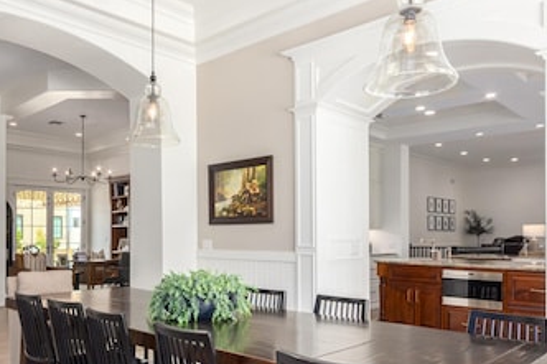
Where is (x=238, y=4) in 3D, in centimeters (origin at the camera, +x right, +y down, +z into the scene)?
(-38, -173, 527)

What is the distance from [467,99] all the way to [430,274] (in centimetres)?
280

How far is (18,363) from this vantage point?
3.64 meters

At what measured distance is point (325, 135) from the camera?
4925 mm

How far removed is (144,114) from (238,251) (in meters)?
2.34

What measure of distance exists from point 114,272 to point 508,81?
6610mm

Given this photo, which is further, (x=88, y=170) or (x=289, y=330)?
(x=88, y=170)

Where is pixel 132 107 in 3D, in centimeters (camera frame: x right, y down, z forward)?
(-163, -84, 585)

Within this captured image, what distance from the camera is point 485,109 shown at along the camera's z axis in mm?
8074

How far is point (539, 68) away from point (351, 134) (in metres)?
1.74

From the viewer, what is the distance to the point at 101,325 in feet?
7.58

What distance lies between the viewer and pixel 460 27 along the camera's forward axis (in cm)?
405

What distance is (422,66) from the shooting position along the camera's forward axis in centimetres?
254

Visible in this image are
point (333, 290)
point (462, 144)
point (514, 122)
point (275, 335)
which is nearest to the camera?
point (275, 335)

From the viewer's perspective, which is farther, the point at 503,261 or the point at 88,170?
the point at 88,170

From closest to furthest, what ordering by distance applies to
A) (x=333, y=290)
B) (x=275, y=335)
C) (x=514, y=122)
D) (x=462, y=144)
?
(x=275, y=335) → (x=333, y=290) → (x=514, y=122) → (x=462, y=144)

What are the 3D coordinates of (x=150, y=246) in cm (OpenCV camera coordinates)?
(-135, 70, 547)

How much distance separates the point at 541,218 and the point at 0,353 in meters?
12.2

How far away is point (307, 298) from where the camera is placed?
480 centimetres

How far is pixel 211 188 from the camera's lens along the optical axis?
5640 millimetres

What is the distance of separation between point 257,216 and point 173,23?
7.17 ft

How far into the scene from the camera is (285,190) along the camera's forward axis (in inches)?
198

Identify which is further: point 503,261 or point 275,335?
point 503,261
